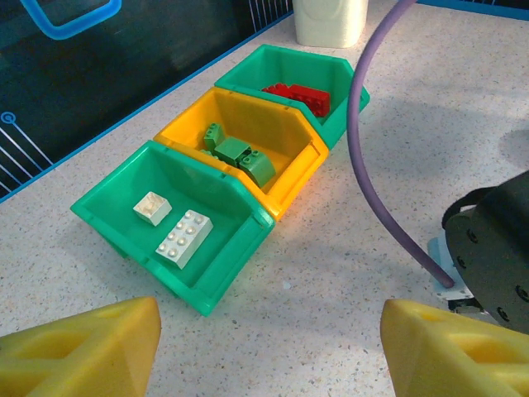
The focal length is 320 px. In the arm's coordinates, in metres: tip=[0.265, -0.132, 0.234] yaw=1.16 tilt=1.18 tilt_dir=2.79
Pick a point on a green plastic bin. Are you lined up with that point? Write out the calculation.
Green plastic bin: pixel (211, 281)
Spot straight below the gripper: below the picture
Gap right in the picture ≈ -0.083 m
Gap up in the picture ≈ 0.102 m
Picture right, in the arm's axes = (cos(yaw), sin(yaw)) = (cos(1.16), sin(1.16)) = (0.399, 0.917)
Picture up, in the arm's axes = (-sin(yaw), cos(yaw)) = (-0.917, 0.399)
Move = gap right × picture right + gap up × picture up = -0.083 × (0.399, 0.917) + 0.102 × (-0.917, 0.399) = (-0.127, -0.035) m
New position = tip + move = (0.265, -0.132) + (-0.127, -0.035) = (0.138, -0.167) m
Distance to move = √((-0.127)² + (-0.035)²) = 0.132 m
Lined up (within 0.02 m)? 0.132 ≥ 0.02, so no
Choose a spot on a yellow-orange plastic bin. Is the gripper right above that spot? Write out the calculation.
Yellow-orange plastic bin: pixel (285, 178)
Spot straight below the gripper: below the picture
Gap right in the picture ≈ -0.008 m
Gap up in the picture ≈ 0.220 m
Picture right, in the arm's axes = (cos(yaw), sin(yaw)) = (cos(1.16), sin(1.16)) = (0.399, 0.917)
Picture up, in the arm's axes = (-sin(yaw), cos(yaw)) = (-0.917, 0.399)
Move = gap right × picture right + gap up × picture up = -0.008 × (0.399, 0.917) + 0.220 × (-0.917, 0.399) = (-0.205, 0.080) m
New position = tip + move = (0.265, -0.132) + (-0.205, 0.080) = (0.060, -0.052) m
Distance to move = √((-0.205)² + 0.080²) = 0.220 m
Lined up (within 0.02 m)? 0.220 ≥ 0.02, so no
